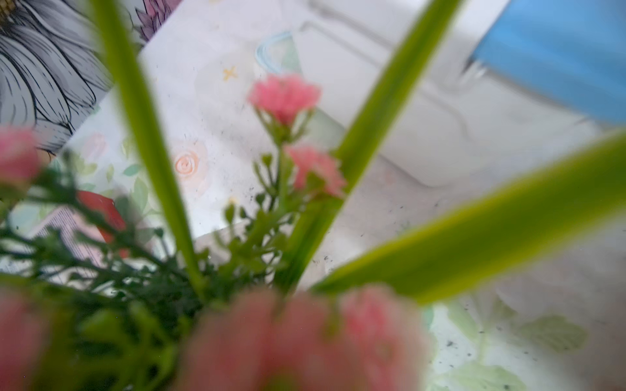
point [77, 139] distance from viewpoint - 31.1 centimeters
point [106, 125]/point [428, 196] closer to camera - Point [428, 196]
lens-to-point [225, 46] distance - 30.8 centimeters
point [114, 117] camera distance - 31.1 centimeters
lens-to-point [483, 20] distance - 8.0 centimeters
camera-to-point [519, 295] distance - 20.5 centimeters
